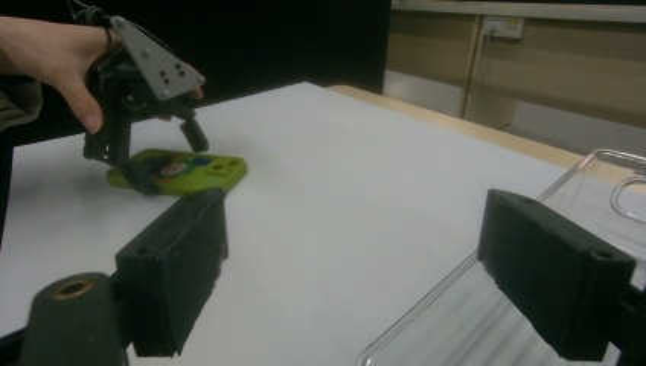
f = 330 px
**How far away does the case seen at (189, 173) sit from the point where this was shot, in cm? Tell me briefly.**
From where the picture was taken, the case seen at (189, 173) is about 36.6 centimetres away.

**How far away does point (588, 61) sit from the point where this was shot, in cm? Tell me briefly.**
From where the picture was taken, point (588, 61) is about 130.6 centimetres away.

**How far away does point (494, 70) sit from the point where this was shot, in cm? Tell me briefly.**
From where the picture was taken, point (494, 70) is about 160.1 centimetres away.

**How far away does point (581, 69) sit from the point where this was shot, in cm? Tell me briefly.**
From where the picture was taken, point (581, 69) is about 133.5 centimetres away.

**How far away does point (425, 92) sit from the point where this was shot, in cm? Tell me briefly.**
From where the picture was taken, point (425, 92) is about 242.4 centimetres away.

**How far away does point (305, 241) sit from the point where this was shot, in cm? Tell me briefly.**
From where the picture was taken, point (305, 241) is about 28.1 centimetres away.

